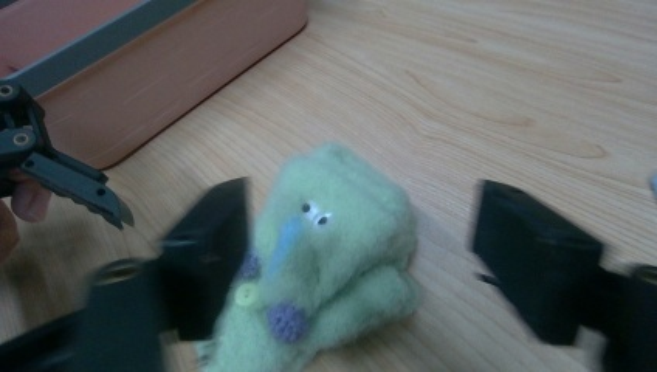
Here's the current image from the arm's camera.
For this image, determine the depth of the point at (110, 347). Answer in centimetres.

~4.7 cm

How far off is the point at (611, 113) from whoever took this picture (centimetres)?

~20.3 cm

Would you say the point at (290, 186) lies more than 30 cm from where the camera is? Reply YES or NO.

NO

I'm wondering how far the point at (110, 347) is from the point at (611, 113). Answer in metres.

~0.264 m

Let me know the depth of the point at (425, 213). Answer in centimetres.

~18.9 cm

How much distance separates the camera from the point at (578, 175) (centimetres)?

~18.4 cm

